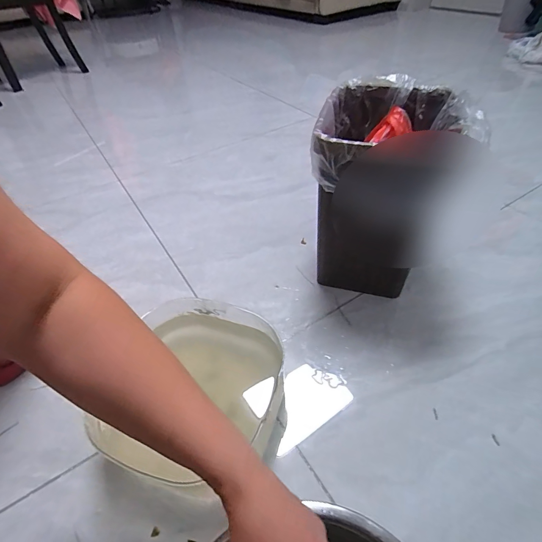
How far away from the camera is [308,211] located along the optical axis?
2.997ft

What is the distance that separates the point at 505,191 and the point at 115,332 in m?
1.05

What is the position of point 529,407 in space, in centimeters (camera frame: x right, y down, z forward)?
(40.0, 21.0, 51.4)

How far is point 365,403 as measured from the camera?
534 mm

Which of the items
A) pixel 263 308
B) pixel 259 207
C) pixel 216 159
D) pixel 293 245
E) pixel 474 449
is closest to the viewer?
pixel 474 449

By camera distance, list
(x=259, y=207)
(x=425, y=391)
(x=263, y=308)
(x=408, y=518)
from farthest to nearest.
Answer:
1. (x=259, y=207)
2. (x=263, y=308)
3. (x=425, y=391)
4. (x=408, y=518)

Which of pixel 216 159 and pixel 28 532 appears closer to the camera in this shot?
pixel 28 532

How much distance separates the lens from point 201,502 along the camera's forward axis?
439 mm

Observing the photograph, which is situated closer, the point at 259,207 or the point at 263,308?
the point at 263,308

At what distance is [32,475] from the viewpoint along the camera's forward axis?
48.0cm

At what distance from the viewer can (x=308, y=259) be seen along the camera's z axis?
765mm

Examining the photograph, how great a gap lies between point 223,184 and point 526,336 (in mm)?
814

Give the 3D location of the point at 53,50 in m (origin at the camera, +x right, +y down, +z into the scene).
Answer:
(-1.436, -1.455, 2.194)

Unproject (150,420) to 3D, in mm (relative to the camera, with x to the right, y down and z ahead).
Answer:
(-91, 113, 252)

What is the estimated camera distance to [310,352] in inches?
23.66

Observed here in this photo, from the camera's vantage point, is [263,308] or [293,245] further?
[293,245]

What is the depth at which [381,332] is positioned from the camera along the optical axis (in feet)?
2.02

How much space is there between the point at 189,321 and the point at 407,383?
15.06 inches

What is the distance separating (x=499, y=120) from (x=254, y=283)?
4.082 feet

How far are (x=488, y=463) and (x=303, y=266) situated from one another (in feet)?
1.51

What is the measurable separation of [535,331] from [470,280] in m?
0.14

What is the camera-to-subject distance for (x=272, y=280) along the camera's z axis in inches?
28.51

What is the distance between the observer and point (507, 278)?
681 mm
